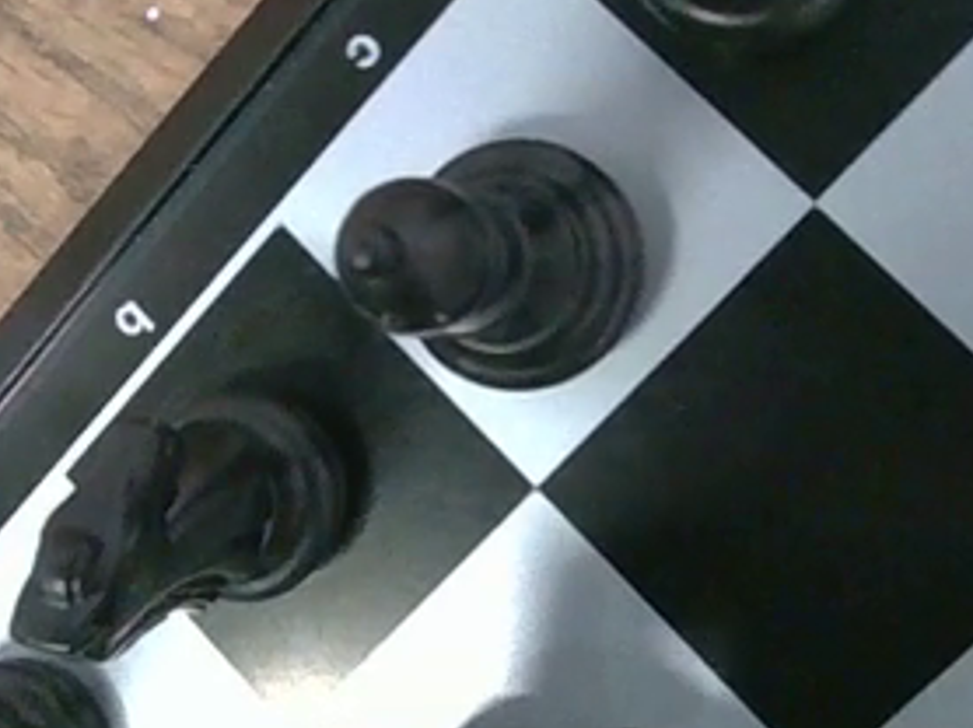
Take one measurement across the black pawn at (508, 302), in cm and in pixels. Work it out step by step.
Real span ≈ 1.9 cm
Opposite edges: (454, 161), (541, 386)
Span in the image = √((541 - 454)² + (386 - 161)²) = 241 px
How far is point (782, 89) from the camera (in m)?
0.105
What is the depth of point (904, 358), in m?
0.103
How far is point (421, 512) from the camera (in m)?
0.115
